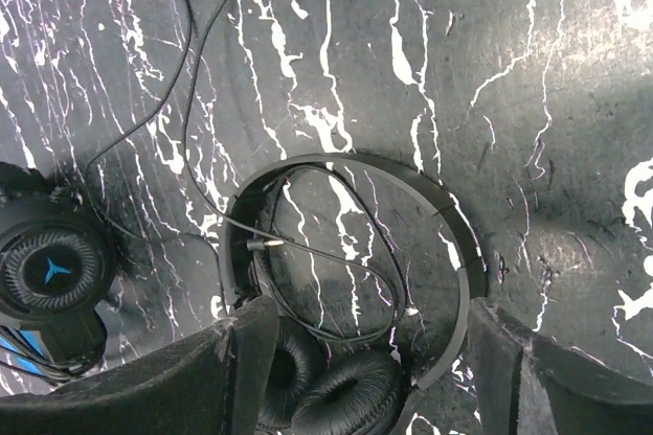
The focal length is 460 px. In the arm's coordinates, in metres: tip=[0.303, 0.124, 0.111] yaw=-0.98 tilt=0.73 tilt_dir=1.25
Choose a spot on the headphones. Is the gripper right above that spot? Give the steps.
Headphones: at (30, 242)
Where the gripper would land: (464, 235)
Error right in the picture ≈ -0.292 m
Error up in the picture ≈ -0.027 m
Picture right, in the arm's axes = (cos(yaw), sin(yaw)) = (cos(-0.98), sin(-0.98)) = (0.557, -0.830)
Picture up, in the arm's axes = (-sin(yaw), cos(yaw)) = (0.830, 0.557)
Move = error right × picture right + error up × picture up = -0.292 × (0.557, -0.830) + (-0.027) × (0.830, 0.557) = (-0.185, 0.227) m
New position = tip + move = (0.303, 0.124) + (-0.185, 0.227) = (0.118, 0.351) m
Distance to move = √((-0.185)² + 0.227²) = 0.293 m
Lined up (within 0.02 m)? 0.293 ≥ 0.02, so no
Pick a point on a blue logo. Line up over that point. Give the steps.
Blue logo: at (54, 269)
Where the gripper would land: (464, 235)
Error right in the picture ≈ -0.291 m
Error up in the picture ≈ -0.051 m
Picture right, in the arm's axes = (cos(yaw), sin(yaw)) = (cos(-0.98), sin(-0.98)) = (0.557, -0.830)
Picture up, in the arm's axes = (-sin(yaw), cos(yaw)) = (0.830, 0.557)
Move = error right × picture right + error up × picture up = -0.291 × (0.557, -0.830) + (-0.051) × (0.830, 0.557) = (-0.204, 0.213) m
New position = tip + move = (0.303, 0.124) + (-0.204, 0.213) = (0.099, 0.337) m
Distance to move = √((-0.204)² + 0.213²) = 0.295 m
Lined up before moving (within 0.02 m)? 0.295 ≥ 0.02, so no
